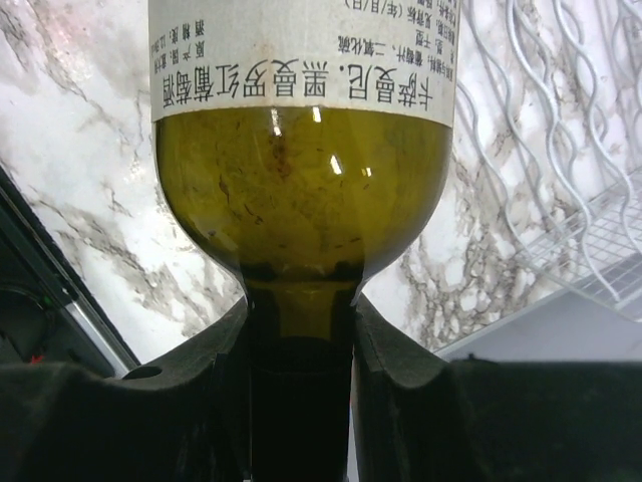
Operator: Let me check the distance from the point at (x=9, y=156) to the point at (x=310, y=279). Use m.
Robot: 0.327 meters
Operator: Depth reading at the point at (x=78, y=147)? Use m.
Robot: 0.309 meters
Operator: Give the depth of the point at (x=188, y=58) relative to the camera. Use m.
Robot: 0.080 meters
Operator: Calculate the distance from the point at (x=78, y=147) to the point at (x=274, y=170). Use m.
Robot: 0.301 meters
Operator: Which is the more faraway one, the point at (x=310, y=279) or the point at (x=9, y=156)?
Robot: The point at (x=9, y=156)
